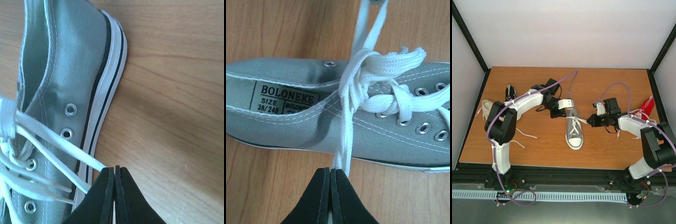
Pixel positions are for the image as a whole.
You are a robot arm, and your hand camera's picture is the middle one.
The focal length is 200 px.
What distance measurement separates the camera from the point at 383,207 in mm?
169

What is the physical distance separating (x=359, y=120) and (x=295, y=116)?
1.58 inches

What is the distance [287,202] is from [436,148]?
0.397 feet

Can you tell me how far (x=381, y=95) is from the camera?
4.37 inches

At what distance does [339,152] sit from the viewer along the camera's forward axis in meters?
0.10

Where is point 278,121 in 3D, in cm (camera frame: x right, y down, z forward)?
(-3.2, 0.5, 10.6)

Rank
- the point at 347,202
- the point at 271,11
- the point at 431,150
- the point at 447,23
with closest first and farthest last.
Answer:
the point at 347,202 → the point at 431,150 → the point at 271,11 → the point at 447,23

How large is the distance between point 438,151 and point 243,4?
0.664 ft

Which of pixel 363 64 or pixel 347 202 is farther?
pixel 363 64

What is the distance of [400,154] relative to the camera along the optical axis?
0.455ft

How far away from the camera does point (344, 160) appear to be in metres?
0.10

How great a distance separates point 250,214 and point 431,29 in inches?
9.23

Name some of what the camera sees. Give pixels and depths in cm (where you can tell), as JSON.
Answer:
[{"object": "half-formed knot", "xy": [363, 82], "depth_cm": 10.1}, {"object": "white lace", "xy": [344, 113]}]

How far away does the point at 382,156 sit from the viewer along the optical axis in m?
0.14

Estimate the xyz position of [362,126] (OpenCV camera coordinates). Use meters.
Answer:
(0.015, 0.009, 0.124)

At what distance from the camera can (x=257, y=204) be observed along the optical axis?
6.07 inches

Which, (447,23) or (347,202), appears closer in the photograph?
(347,202)

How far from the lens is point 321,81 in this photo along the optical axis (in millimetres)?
118
